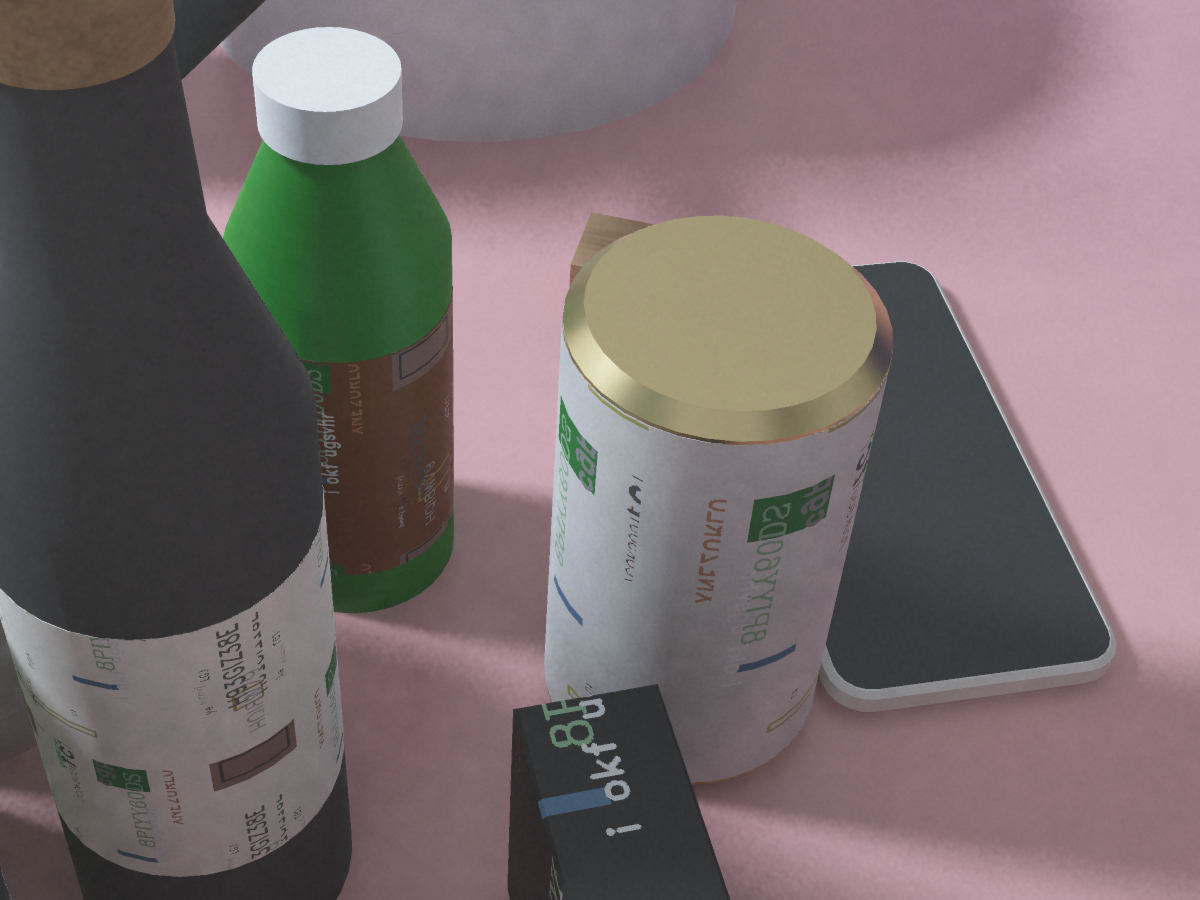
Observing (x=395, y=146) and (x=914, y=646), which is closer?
(x=395, y=146)

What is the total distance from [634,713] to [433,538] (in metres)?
0.112

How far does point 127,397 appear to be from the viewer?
0.274m

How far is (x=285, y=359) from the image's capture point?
0.983ft

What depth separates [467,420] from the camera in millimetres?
503

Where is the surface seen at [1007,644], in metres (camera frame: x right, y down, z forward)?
(0.101, 0.048, 0.447)

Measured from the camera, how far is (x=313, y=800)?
0.362 meters

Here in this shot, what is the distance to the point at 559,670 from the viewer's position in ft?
1.372

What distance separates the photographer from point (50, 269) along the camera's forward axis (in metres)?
0.262

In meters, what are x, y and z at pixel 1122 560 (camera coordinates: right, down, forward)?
(0.139, 0.029, 0.480)

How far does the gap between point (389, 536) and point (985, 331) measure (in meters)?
0.204

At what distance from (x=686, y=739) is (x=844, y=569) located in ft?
0.258

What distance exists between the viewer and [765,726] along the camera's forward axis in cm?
41.0

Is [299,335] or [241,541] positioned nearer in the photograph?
[241,541]

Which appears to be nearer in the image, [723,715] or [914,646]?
[723,715]

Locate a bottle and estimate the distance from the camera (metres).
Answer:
[357, 302], 0.381 metres

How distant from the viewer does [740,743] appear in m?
0.410

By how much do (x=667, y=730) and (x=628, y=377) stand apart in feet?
0.227
